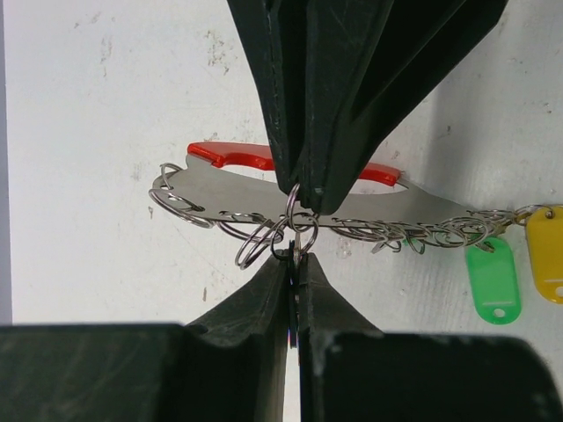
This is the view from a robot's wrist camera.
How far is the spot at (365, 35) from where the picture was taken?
~2.8in.
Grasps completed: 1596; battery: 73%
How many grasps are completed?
1596 grasps
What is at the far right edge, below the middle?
It is a yellow, tag-like piece with a small hole near its top.
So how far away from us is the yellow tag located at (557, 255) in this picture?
~6.6in.
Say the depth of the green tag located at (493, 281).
~7.1in.
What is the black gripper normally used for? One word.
Grasping
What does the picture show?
Black gripper fingers are close around a bunch of linked metal wire rings, with coloured pieces nearby on a pale surface.
